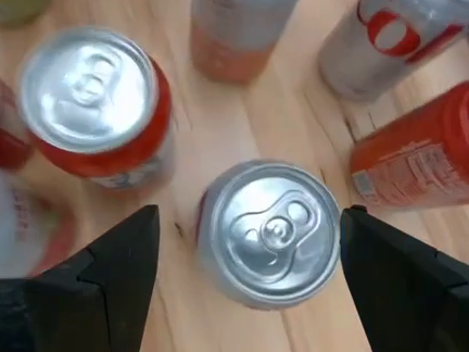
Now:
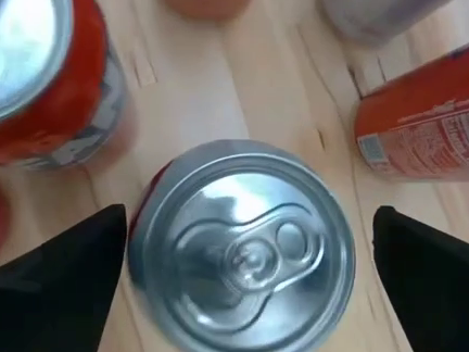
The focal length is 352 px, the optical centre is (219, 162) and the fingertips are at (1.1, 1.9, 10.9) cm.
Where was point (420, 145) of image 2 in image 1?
[396, 177]
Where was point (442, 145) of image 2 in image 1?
[410, 176]
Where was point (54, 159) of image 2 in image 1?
[129, 178]
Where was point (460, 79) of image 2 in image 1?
[418, 127]
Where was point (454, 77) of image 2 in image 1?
[415, 125]
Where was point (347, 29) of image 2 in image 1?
[342, 90]
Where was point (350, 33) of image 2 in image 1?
[344, 92]
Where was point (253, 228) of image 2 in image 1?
[273, 210]
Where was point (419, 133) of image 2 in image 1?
[394, 167]
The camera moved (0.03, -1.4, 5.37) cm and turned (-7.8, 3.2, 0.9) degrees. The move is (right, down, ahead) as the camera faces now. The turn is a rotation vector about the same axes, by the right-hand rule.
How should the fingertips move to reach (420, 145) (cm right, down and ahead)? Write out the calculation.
Match in image 1: (396, 177)
Lens distortion: small
With the camera's turn undone = (396, 177) rotated by (7.8, -3.2, -0.9) degrees = (372, 127)
Disparity in x = 372 - 420 = -48 px
Pixels from centre = 372 - 219 = 153 px
Depth = (focal length * move right - pixels from centre * move ahead) / disparity = (352 * 0.03 - 153 * 5.37) / (-48) = (10.56 - 821.61) / (-48) = -811.05 / (-48) = 16.9 cm
Right of the camera ~ 9.8 cm
Down from the camera ~ -0.8 cm
Offset = (right, down, depth) - fingertips = (9.8, -0.8, 16.9) - (1.1, 1.9, 10.9) = (8.7, -2.7, 6.0) cm
If I closed now, would that point be between the fingertips? no
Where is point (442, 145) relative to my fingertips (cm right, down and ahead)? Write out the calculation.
Match in image 1: (410, 176)
Lens distortion: small
With the camera's turn undone = (410, 176) rotated by (7.8, -3.2, -0.9) degrees = (386, 125)
Disparity in x = 386 - 442 = -56 px
Pixels from centre = 386 - 219 = 167 px
Depth = (focal length * move right - pixels from centre * move ahead) / disparity = (352 * 0.03 - 167 * 5.37) / (-56) = (10.56 - 896.79) / (-56) = -886.23 / (-56) = 15.8 cm
Right of the camera = (x - centre x) * depth / focal length = (442 - 219) * 15.8 / 352 = 10.0 cm
Down from the camera = (y - centre y) * depth / focal length = (145 - 162) * 15.8 / 352 = -0.8 cm
Offset = (right, down, depth) - fingertips = (10.0, -0.8, 15.8) - (1.1, 1.9, 10.9) = (8.9, -2.7, 4.9) cm
If I closed now, would that point be between the fingertips? no
